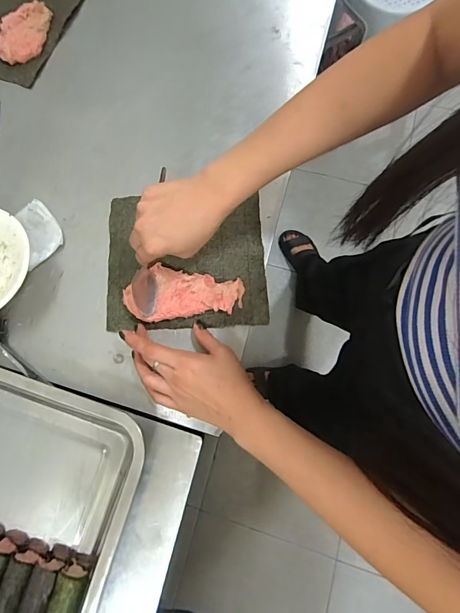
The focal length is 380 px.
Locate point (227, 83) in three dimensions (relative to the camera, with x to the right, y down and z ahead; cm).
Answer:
(-0.7, -32.7, 53.3)

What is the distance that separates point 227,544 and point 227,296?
92.2 centimetres

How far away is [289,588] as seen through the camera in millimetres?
1094

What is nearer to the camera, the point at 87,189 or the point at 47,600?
the point at 47,600

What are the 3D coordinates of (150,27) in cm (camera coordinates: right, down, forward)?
(-12.5, -43.6, 54.8)

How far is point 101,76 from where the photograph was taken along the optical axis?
0.52 metres

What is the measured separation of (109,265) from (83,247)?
45mm

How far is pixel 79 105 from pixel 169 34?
0.18 m

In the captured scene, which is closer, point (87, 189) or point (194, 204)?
point (194, 204)

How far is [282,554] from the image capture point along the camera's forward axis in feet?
3.64

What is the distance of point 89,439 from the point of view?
421 mm

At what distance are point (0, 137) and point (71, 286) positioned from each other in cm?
25.6

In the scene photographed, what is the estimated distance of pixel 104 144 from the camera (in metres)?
0.50

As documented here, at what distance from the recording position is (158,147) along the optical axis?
50.5 cm

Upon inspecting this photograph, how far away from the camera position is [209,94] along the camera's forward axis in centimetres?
52.6

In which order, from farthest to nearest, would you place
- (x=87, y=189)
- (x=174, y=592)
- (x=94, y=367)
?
(x=174, y=592) > (x=87, y=189) > (x=94, y=367)

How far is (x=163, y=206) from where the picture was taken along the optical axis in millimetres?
346

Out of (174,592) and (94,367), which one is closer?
(94,367)

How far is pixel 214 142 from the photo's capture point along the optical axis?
0.51 metres

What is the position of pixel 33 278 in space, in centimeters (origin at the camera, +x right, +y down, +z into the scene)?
(-25.1, -3.8, 45.2)

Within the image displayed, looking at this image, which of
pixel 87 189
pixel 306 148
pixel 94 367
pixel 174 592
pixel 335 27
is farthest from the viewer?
pixel 335 27

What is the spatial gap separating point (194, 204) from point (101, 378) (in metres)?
0.23

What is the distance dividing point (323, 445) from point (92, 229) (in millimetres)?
366
